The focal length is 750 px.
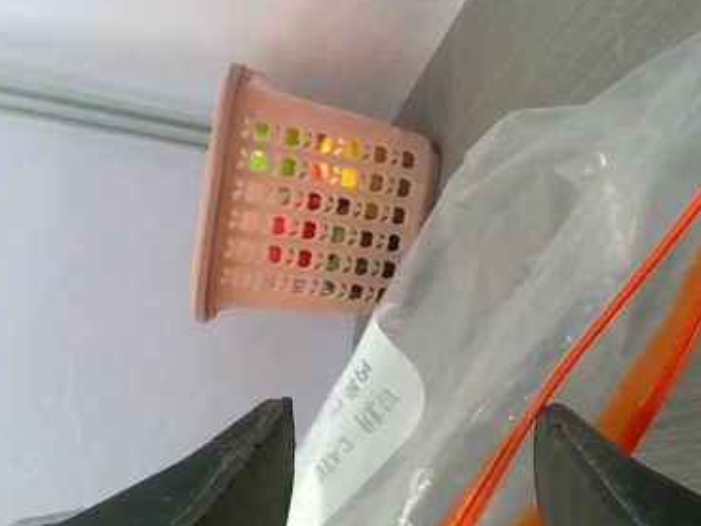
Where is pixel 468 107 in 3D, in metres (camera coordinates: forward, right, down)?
(0.559, 0.088, -0.115)

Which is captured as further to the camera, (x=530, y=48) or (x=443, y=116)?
(x=443, y=116)

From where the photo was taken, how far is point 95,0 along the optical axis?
72.8 cm

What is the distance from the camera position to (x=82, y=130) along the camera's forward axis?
2.919 feet

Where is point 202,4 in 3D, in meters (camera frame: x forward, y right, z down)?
(0.714, -0.132, -0.233)

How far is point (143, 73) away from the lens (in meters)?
0.84

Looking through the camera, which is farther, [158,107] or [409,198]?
[158,107]

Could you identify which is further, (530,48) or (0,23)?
(0,23)

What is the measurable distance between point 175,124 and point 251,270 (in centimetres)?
38.2

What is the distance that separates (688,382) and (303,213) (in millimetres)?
366

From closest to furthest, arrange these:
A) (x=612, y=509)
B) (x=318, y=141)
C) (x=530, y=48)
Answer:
(x=612, y=509) → (x=530, y=48) → (x=318, y=141)

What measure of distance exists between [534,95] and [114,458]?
0.59 meters

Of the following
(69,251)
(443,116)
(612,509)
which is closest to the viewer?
(612,509)

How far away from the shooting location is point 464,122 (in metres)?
0.56

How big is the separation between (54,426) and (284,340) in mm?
257

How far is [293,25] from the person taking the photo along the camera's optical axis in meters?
0.73

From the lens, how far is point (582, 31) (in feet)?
1.27

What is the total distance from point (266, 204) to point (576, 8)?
26.2 cm

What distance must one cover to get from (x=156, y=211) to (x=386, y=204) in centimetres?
38.3

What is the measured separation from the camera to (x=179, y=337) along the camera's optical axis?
2.778ft

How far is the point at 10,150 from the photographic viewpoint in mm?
867

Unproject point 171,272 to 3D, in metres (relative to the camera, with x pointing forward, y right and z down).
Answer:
(0.865, -0.199, 0.012)

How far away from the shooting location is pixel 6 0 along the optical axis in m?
0.74
